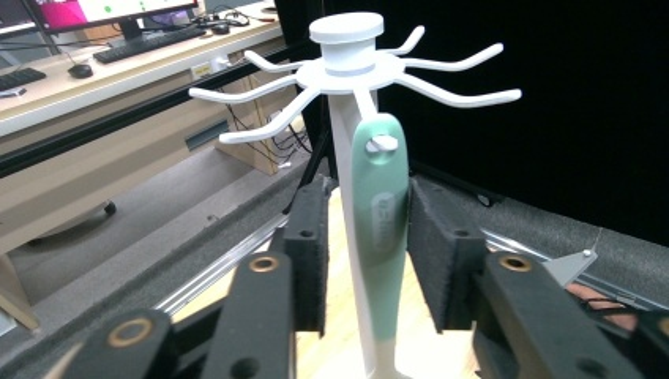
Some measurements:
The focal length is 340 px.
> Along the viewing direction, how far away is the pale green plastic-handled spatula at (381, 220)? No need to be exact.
0.1m.
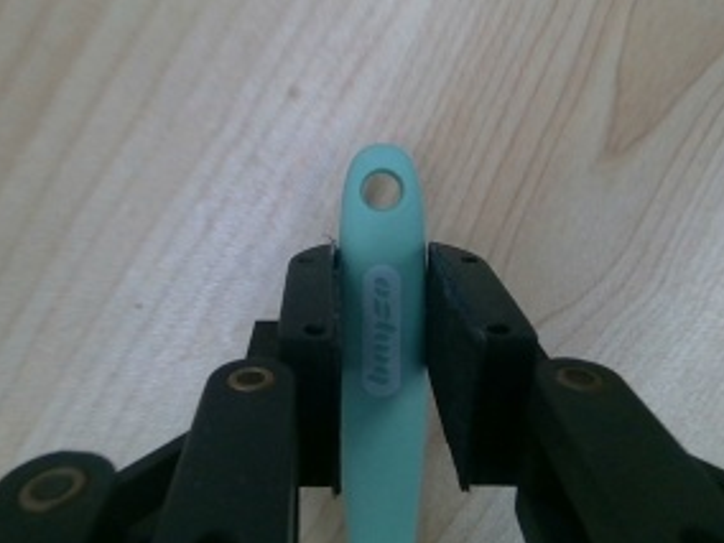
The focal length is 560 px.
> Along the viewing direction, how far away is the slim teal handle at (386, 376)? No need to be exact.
0.1m.
